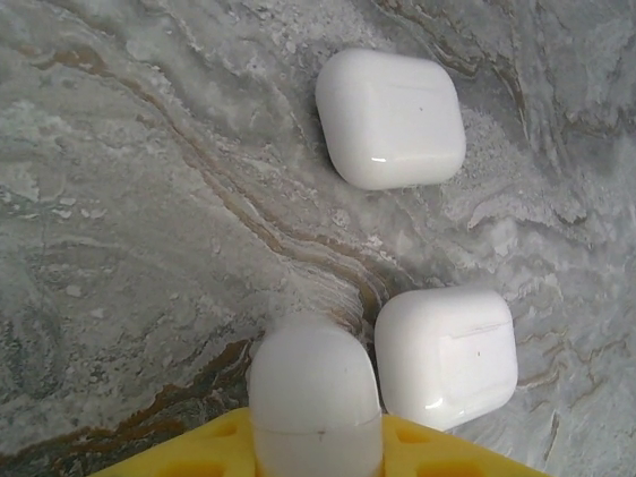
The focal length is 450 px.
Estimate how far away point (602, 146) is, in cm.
29.1
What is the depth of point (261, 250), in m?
0.12
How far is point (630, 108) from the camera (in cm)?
33.8
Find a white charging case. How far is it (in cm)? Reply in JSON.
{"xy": [389, 112], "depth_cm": 13.6}
